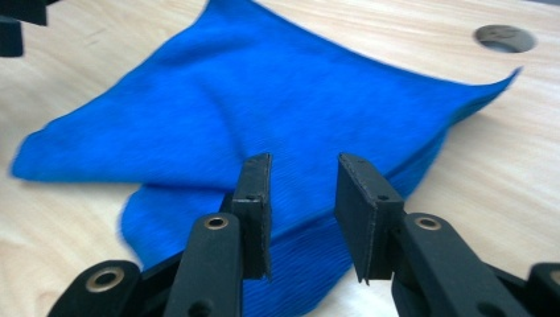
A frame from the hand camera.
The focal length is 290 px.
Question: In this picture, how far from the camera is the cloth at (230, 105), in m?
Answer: The cloth at (230, 105) has a depth from the camera of 0.240 metres.

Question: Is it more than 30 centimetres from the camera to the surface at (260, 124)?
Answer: nope

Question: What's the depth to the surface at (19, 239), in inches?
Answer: The surface at (19, 239) is at a depth of 7.3 inches.

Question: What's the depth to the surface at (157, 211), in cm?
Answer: The surface at (157, 211) is at a depth of 17.8 centimetres.

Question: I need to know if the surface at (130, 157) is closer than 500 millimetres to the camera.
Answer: yep

